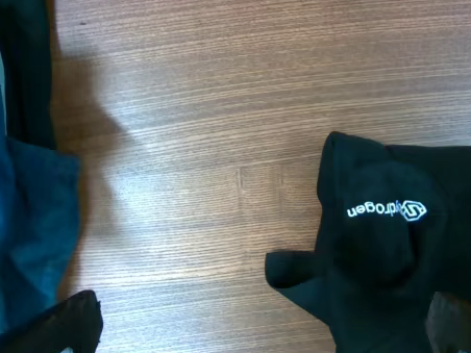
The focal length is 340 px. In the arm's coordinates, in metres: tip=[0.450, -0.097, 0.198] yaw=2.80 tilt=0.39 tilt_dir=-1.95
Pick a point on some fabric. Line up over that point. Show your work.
Fabric: at (465, 222)
Going straight down, the gripper lands at: (261, 211)
Error right in the image ≈ 0.172 m
Error up in the image ≈ -0.004 m
Image right, in the arm's axes = (cos(yaw), sin(yaw)) = (cos(2.80), sin(2.80)) = (-0.942, 0.335)
Image up, in the arm's axes = (-sin(yaw), cos(yaw)) = (-0.335, -0.942)
Move = error right * image right + error up * image up = 0.172 * (-0.942, 0.335) + (-0.004) * (-0.335, -0.942) = (-0.161, 0.061) m
New position = tip + move = (0.450, -0.097) + (-0.161, 0.061) = (0.289, -0.036) m
Length of the move = sqrt((-0.161)^2 + 0.061^2) = 0.172 m
Lined up before moving (within 0.02 m)? 0.172 >= 0.02, so no
